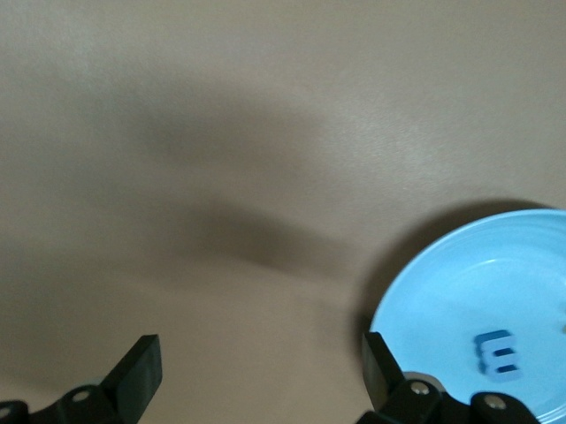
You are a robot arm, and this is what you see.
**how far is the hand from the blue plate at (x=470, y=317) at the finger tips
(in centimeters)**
16.2

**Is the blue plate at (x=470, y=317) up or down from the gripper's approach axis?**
down

